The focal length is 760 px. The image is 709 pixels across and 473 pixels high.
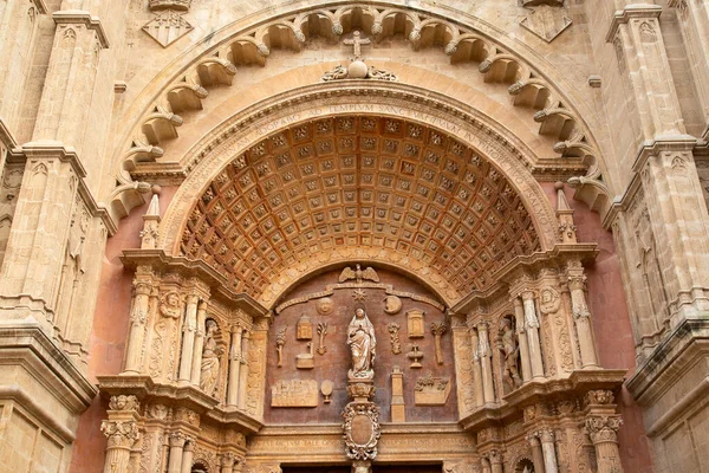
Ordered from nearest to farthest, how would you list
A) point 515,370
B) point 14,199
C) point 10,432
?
point 10,432 → point 14,199 → point 515,370

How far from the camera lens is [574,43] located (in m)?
14.3

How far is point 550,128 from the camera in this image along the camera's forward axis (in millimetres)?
13797

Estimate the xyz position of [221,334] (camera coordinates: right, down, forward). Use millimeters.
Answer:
(-2428, 1780, 13820)

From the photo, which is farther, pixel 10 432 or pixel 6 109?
pixel 6 109

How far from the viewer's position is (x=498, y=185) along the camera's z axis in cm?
1380

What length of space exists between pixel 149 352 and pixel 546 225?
6950mm

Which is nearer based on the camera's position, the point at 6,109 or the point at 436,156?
the point at 6,109

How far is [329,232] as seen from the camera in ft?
51.7

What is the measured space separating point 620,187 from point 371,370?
559 cm

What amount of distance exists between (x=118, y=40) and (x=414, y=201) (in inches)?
253

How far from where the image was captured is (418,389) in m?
14.6

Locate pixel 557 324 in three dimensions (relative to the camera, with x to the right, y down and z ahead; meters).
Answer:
(3.31, 1.44, 12.34)

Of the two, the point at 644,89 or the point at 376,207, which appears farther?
the point at 376,207

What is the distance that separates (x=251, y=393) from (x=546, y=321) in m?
5.62

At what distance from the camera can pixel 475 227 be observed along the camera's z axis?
1461 centimetres

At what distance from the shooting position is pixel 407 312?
50.4ft

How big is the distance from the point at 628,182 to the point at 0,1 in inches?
396

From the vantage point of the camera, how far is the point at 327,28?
49.0ft

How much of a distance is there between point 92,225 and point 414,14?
7195mm

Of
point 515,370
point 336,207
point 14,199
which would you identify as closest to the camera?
point 14,199

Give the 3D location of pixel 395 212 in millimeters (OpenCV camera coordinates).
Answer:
(836, -497, 15516)

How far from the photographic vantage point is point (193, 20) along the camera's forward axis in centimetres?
1468
